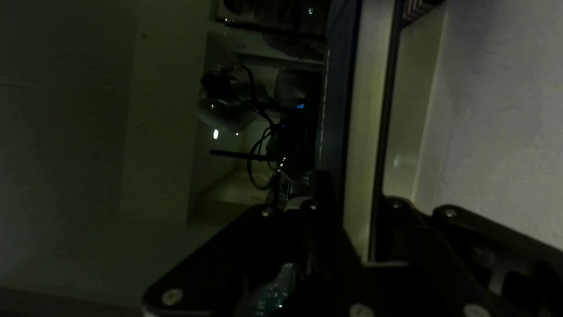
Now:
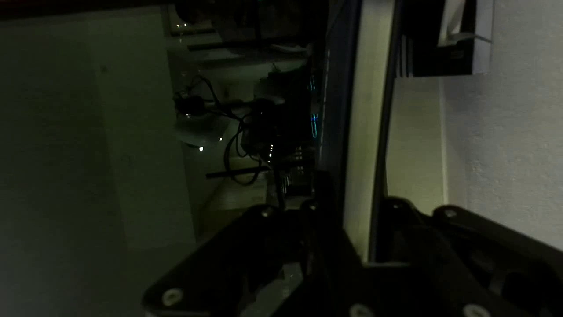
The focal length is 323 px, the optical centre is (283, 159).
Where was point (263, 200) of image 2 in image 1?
[263, 200]
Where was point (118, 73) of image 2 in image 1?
[157, 44]
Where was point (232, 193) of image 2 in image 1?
[233, 187]
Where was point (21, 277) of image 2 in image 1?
[11, 210]
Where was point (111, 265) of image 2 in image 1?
[99, 224]
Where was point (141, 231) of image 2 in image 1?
[137, 200]
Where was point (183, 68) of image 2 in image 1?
[219, 54]
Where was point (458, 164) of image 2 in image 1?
[446, 102]
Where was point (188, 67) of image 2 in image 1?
[223, 55]
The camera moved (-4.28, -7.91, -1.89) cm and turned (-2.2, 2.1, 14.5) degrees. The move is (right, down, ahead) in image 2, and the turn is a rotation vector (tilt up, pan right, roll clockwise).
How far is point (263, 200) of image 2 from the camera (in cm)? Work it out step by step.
In image 1: (263, 200)
Lens distortion: small
With the camera's turn undone = (263, 200) rotated by (2.2, -2.1, -14.5) degrees = (261, 193)
Shift in y = 193 - 200 = -7 px, too small to triangulate
Estimated depth ≈ 472.6 cm
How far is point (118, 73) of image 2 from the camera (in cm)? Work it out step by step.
In image 1: (157, 44)
Lens distortion: small
With the camera's turn undone = (157, 44) rotated by (2.2, -2.1, -14.5) degrees = (114, 66)
Shift in y = 66 - 73 = -7 px, too small to triangulate
Estimated depth ≈ 397.2 cm
